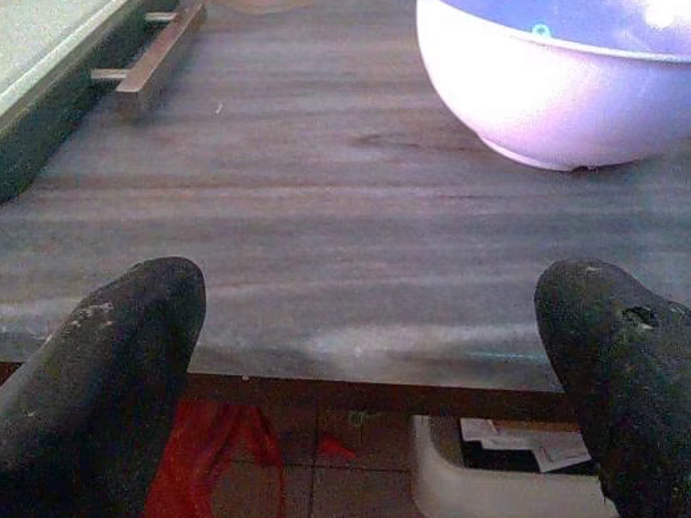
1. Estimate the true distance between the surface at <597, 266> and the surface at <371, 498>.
0.800 m
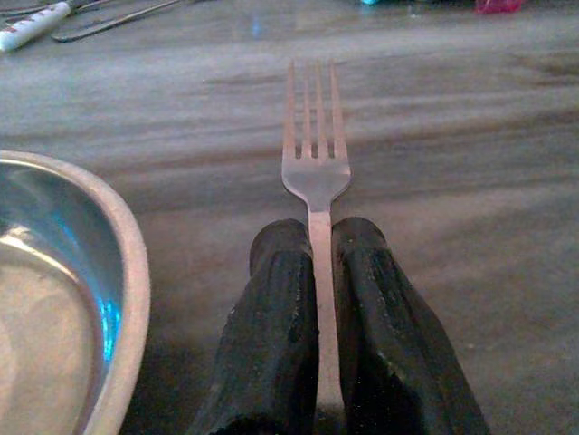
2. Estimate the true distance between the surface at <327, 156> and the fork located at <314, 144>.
0.010 m
